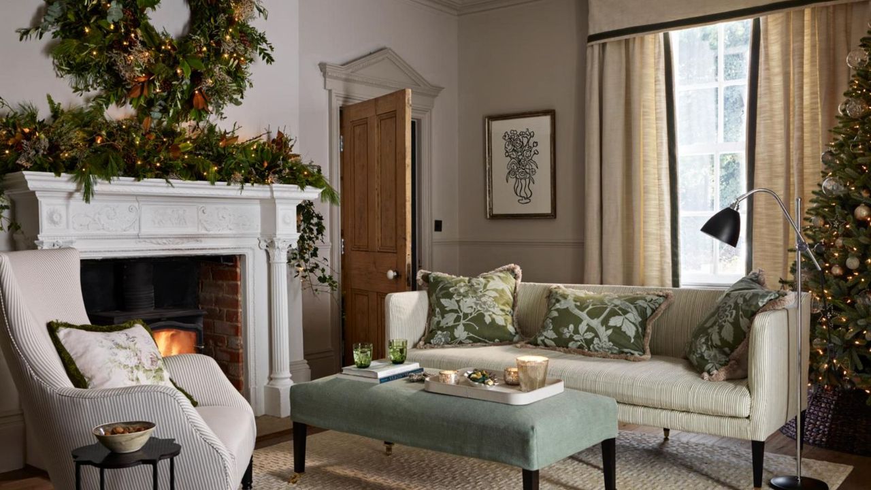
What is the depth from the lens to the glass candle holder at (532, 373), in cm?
300.4
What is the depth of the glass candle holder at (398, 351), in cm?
358.0
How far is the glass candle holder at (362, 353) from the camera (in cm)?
349.6
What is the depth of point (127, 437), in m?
2.170
